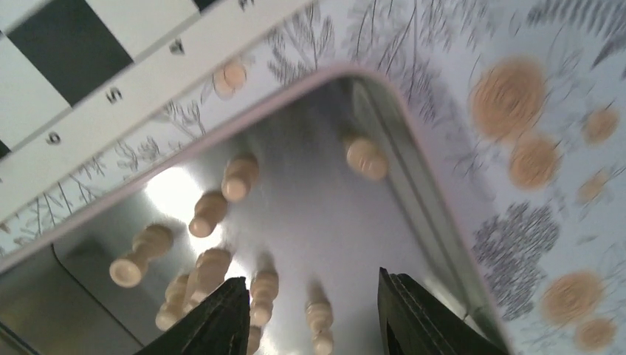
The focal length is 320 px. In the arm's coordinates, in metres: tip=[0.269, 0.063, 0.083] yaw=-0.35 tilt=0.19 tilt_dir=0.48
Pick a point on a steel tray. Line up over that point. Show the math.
Steel tray: pixel (310, 214)
Spot straight below the gripper: (303, 202)
Offset right in the image ≈ 0.004 m
Offset up in the image ≈ -0.007 m
Image right, in the arm's axes = (cos(yaw), sin(yaw)) = (cos(-0.35), sin(-0.35)) = (0.939, -0.343)
Image up, in the arm's axes = (-sin(yaw), cos(yaw)) = (0.343, 0.939)
Move = offset right × image right + offset up × image up = 0.004 × (0.939, -0.343) + (-0.007) × (0.343, 0.939) = (0.001, -0.008) m
Goal = tip + move = (0.269, 0.063) + (0.001, -0.008) = (0.270, 0.055) m
Length of the move = √(0.001² + (-0.008)²) = 0.008 m
Already lined up (within 0.02 m)? 0.008 < 0.02, so yes
